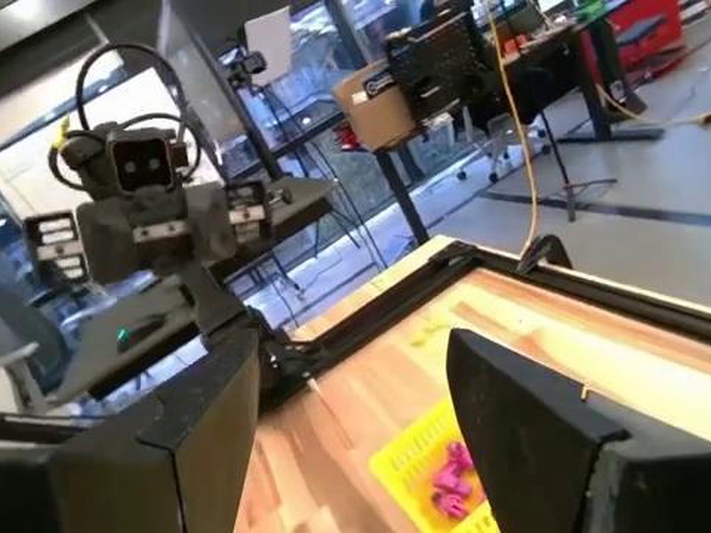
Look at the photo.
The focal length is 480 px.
- Where does the purple trinkets at (451, 474) sit, left or right, with respect to the gripper?
- The purple trinkets at (451, 474)? right.
- In the approach direction, what's the distance between the fingertips and the purple trinkets at (451, 474)? Round it.
- Approx. 23 centimeters.
